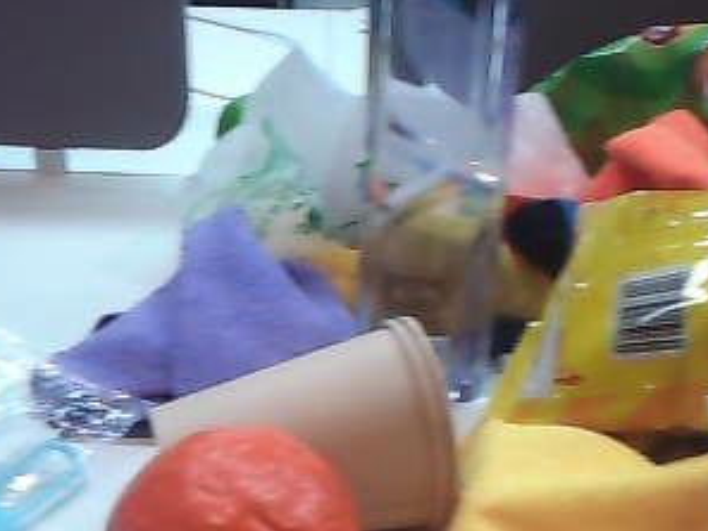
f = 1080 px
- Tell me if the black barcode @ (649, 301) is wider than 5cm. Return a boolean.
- False
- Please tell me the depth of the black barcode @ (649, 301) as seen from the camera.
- Around 16.0in
